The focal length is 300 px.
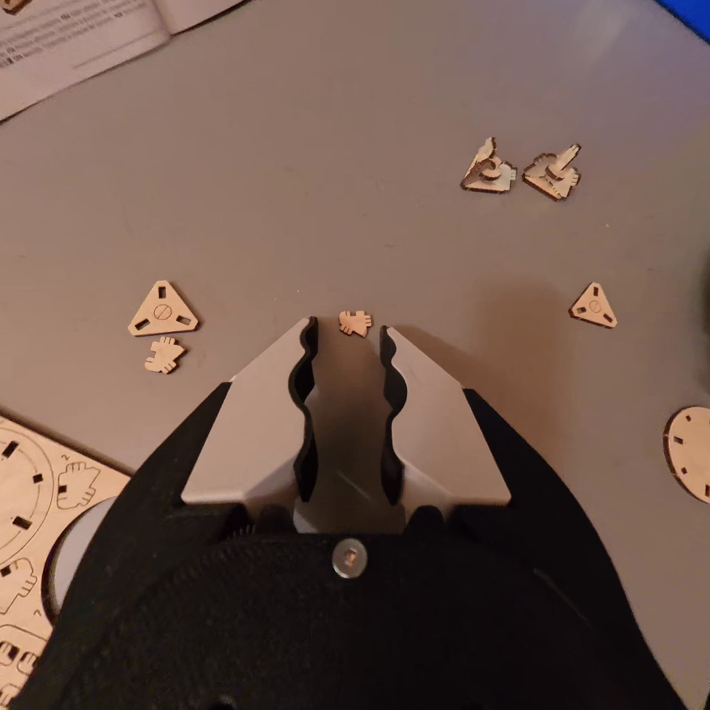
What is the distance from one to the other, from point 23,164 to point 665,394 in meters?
0.369

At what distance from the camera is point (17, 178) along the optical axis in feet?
0.478

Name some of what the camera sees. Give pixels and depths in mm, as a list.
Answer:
- booklet [77,38]: 153 mm
- slotted disc [689,453]: 167 mm
- cut-out wooden sheet [23,519]: 114 mm
- grey table [345,192]: 174 mm

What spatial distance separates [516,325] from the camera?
0.564 ft

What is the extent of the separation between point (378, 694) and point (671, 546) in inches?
8.23

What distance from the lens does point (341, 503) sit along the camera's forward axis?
137 millimetres

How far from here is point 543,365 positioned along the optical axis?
0.554 ft

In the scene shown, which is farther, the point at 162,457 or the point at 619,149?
the point at 619,149

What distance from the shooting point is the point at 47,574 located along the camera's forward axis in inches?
4.51

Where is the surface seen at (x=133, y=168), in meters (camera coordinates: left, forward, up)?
(0.117, 0.157, 0.098)

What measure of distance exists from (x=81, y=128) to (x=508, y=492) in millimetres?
249

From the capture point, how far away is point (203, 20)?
18.2 cm

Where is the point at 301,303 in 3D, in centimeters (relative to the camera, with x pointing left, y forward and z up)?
(2.8, 15.5, 2.7)

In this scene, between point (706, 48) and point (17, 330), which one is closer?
point (17, 330)

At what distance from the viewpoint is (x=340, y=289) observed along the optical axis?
0.160m

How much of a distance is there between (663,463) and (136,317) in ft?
0.936

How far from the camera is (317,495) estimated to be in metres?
0.136

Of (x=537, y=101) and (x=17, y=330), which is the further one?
(x=537, y=101)
